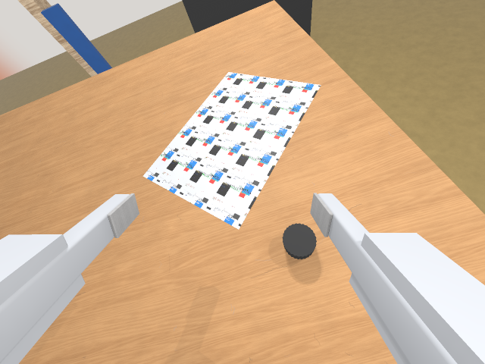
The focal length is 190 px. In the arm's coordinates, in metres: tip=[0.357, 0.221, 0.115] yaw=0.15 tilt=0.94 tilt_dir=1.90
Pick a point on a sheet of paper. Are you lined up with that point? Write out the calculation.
Sheet of paper: pixel (233, 144)
Spot straight below the gripper: (259, 245)
Gap right in the image ≈ -0.038 m
Gap up in the image ≈ 0.170 m
Image right, in the arm's axes = (cos(yaw), sin(yaw)) = (cos(0.15), sin(0.15)) = (0.989, 0.149)
Image up, in the arm's axes = (-sin(yaw), cos(yaw)) = (-0.149, 0.989)
Move = gap right × image right + gap up × image up = -0.038 × (0.989, 0.149) + 0.170 × (-0.149, 0.989) = (-0.063, 0.162) m
New position = tip + move = (0.357, 0.221) + (-0.063, 0.162) = (0.294, 0.383) m
Length of the move = √((-0.063)² + 0.162²) = 0.174 m
Lined up (within 0.02 m)? 0.174 ≥ 0.02, so no
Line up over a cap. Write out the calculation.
Cap: pixel (299, 241)
Spot straight below the gripper: (259, 245)
Gap right in the image ≈ 0.048 m
Gap up in the image ≈ -0.003 m
Image right, in the arm's axes = (cos(yaw), sin(yaw)) = (cos(0.15), sin(0.15)) = (0.989, 0.149)
Image up, in the arm's axes = (-sin(yaw), cos(yaw)) = (-0.149, 0.989)
Move = gap right × image right + gap up × image up = 0.048 × (0.989, 0.149) + (-0.003) × (-0.149, 0.989) = (0.048, 0.004) m
New position = tip + move = (0.357, 0.221) + (0.048, 0.004) = (0.405, 0.225) m
Length of the move = √(0.048² + 0.004²) = 0.048 m
Lined up already (within 0.02 m)? 0.048 ≥ 0.02, so no
